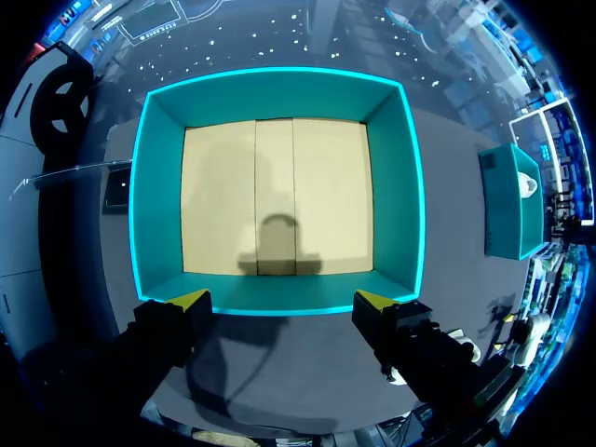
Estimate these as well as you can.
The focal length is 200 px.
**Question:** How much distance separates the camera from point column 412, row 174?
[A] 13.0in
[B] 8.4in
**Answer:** B

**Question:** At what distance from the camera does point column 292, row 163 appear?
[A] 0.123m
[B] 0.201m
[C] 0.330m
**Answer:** C

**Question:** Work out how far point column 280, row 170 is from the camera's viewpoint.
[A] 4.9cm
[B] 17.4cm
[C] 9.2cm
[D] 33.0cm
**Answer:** D

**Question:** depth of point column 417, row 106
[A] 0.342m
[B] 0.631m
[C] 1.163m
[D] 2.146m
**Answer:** A

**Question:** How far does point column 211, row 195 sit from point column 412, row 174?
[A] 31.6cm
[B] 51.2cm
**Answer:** A

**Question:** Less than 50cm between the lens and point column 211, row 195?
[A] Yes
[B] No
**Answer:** A

